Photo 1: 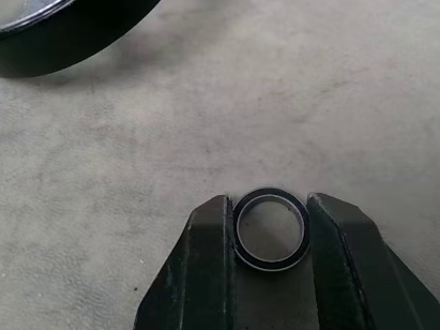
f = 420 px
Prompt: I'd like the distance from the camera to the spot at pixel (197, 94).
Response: Roughly 11.7 cm from the viewpoint.

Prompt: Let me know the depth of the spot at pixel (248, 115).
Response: About 11.4 cm from the camera.

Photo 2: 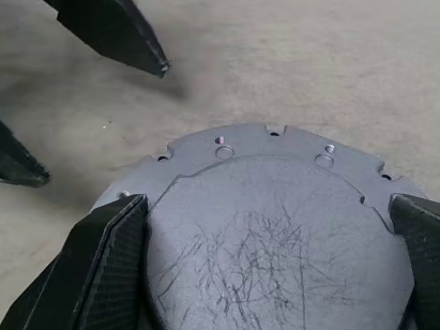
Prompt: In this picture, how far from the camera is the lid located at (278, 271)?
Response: 9.0 cm, roughly.

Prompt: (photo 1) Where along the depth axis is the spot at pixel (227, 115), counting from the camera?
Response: The depth is 11.5 cm.

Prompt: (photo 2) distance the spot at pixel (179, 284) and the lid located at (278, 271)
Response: Around 2.1 cm.

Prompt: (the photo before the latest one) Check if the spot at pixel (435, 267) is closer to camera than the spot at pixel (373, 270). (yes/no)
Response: no

